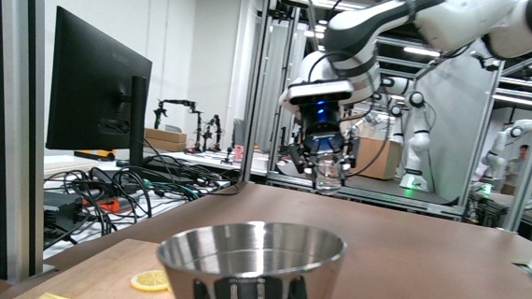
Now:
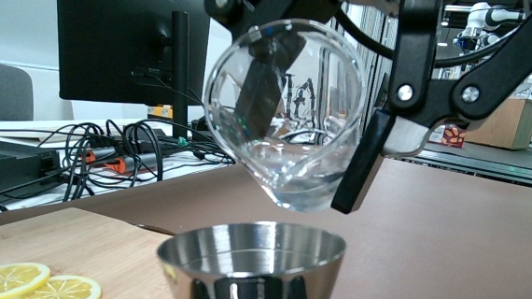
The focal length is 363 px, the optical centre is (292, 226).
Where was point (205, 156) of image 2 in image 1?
[165, 194]
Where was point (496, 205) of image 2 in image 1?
[382, 224]
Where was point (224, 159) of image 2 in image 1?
[182, 196]
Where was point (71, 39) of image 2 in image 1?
[61, 101]
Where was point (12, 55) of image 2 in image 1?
out of view
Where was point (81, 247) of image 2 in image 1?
hidden
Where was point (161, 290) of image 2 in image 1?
hidden
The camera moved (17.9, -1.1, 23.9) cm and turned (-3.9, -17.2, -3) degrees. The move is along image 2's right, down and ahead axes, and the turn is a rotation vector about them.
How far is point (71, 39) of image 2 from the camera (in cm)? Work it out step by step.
Match in image 1: (61, 101)
Lens distortion: small
Corrected for the turn = (61, 101) rotated by (3.9, 17.2, 3) degrees = (196, 82)
Disparity in x = 196 - 71 = 125 px
Pixels from centre = 196 - 292 = -96 px
Depth = (focal length * move right - pixels from centre * move ahead) / disparity = (363 * 17.9 - (-96) * 23.9) / 125 = (6497.7 - (-2294.4)) / 125 = 8792.1 / 125 = 70.3 cm
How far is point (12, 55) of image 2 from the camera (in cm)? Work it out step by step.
Match in image 1: out of view, so can't triangulate
Estimated depth: about 193.6 cm
